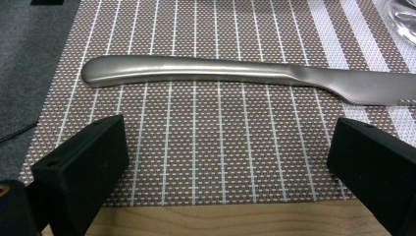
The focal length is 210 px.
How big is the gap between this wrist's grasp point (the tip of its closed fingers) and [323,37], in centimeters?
8.6

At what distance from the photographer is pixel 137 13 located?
5.46 inches

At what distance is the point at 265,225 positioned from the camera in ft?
0.282

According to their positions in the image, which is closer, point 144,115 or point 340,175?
point 340,175

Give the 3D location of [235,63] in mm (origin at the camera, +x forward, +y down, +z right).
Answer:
(114, -29, 15)

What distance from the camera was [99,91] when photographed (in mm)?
113

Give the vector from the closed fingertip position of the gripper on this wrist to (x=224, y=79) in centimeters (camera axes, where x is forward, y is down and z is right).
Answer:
(0.0, -2.8, -0.1)

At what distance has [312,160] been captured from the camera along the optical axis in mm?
97

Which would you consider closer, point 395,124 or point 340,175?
point 340,175

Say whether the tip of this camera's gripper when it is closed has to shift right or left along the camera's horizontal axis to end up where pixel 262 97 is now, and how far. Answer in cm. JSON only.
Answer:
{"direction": "right", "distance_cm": 1.9}

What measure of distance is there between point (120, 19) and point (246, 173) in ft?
0.400

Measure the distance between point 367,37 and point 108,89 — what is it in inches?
6.18

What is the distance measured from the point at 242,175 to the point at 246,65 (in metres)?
0.057

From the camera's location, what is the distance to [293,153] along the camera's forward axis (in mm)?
99

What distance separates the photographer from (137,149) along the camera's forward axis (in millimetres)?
99

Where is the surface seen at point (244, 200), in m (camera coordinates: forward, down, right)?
(0.090, 0.035, 0.015)

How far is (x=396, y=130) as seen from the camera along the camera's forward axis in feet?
0.343

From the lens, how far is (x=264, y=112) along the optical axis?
0.354ft

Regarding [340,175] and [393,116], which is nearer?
[340,175]

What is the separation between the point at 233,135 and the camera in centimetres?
10.3

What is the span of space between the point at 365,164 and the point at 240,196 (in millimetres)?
47

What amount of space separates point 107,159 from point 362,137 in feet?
0.281

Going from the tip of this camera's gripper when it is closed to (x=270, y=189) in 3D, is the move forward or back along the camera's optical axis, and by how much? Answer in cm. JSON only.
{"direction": "back", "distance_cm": 2.2}

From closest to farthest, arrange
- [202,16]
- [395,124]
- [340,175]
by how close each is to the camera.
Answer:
[340,175] → [395,124] → [202,16]

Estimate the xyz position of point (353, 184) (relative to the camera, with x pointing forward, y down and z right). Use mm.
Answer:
(75, 23, 52)

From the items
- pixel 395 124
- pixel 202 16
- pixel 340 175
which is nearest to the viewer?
pixel 340 175

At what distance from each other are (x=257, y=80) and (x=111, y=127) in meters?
0.075
